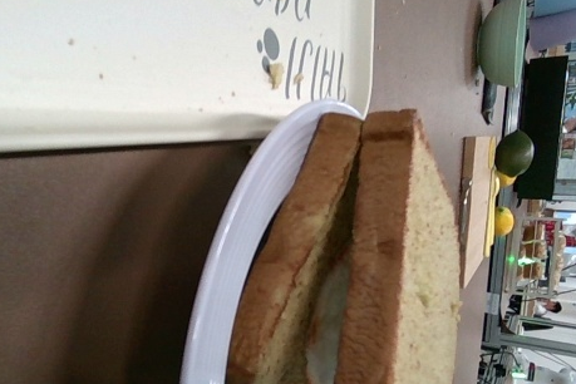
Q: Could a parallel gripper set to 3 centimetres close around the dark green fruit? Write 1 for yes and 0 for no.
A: 0
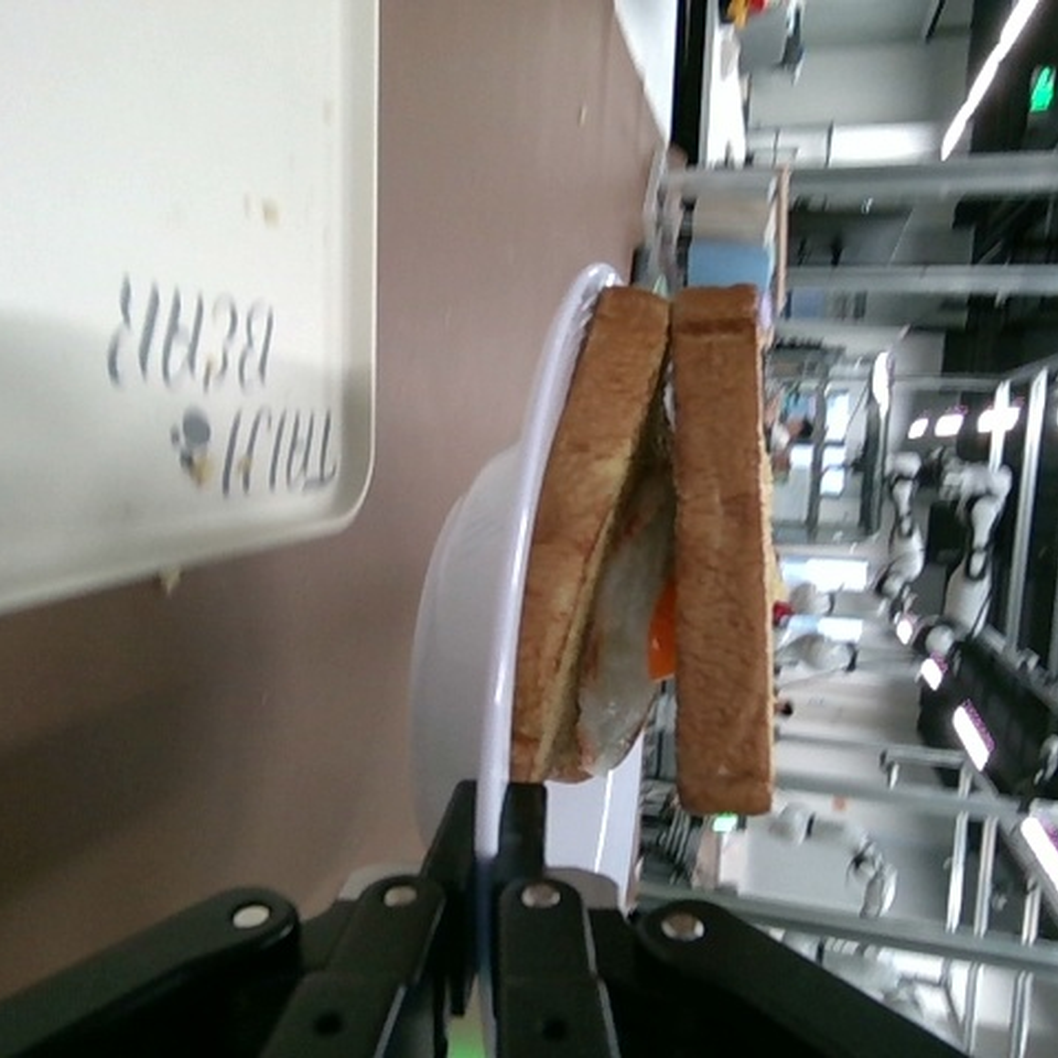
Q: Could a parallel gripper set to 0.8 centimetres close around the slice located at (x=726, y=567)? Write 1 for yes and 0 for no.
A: 0
